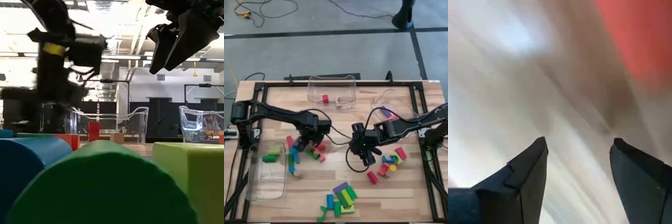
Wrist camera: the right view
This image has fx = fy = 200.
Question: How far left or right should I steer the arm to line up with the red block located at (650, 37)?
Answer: For the red block located at (650, 37): 0.032 m to the right.

